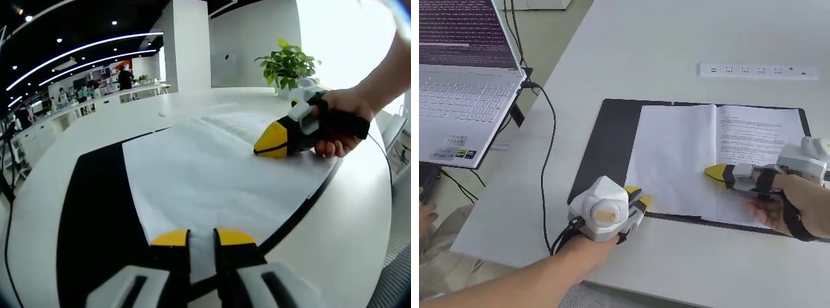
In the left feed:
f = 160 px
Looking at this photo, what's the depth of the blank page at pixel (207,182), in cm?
17.4 centimetres or so.
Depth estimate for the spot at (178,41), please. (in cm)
222.4 centimetres or so.
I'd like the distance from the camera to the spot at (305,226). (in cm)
I'd say 11.4 centimetres.
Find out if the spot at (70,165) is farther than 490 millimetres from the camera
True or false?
false
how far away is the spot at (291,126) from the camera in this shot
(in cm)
17.9 centimetres, roughly.
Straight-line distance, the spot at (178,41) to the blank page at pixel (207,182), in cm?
~294.8 centimetres
